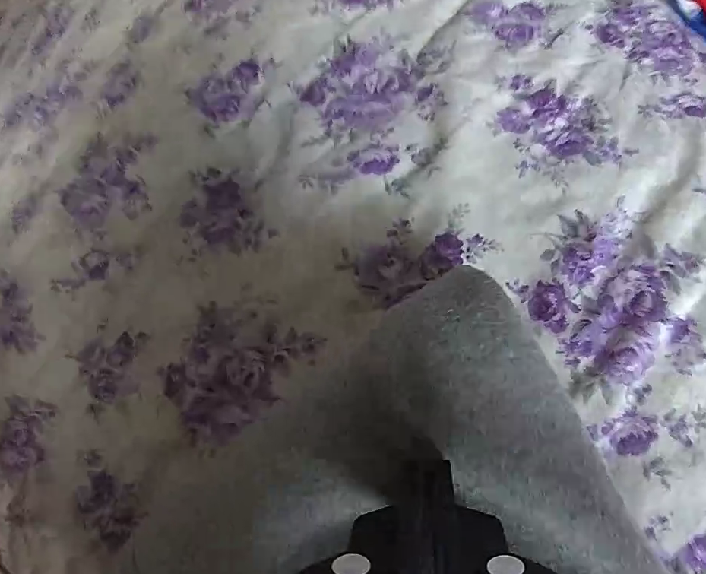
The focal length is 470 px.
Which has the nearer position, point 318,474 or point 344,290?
point 318,474

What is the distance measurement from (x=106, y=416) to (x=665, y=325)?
26.8cm

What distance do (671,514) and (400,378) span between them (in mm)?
127

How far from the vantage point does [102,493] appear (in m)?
0.20

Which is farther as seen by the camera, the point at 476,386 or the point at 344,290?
the point at 344,290

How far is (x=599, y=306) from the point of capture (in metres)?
0.17

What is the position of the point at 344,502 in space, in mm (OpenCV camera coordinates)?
(-3, 57, 116)

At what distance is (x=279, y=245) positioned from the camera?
0.21 metres

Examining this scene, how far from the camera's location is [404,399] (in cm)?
13.0

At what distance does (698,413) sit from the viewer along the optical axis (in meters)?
0.15

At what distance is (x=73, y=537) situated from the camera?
0.20m

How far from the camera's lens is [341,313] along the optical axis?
19.8 centimetres

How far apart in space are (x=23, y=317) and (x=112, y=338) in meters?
0.09

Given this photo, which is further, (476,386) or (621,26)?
(621,26)

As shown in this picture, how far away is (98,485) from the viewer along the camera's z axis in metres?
0.20

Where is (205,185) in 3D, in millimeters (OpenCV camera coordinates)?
(-78, -54, 234)

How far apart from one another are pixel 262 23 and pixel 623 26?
216mm

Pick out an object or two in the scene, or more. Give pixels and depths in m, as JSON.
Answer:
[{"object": "grey pants", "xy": [460, 370], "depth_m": 0.129}, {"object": "bed", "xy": [346, 142], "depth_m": 0.225}]
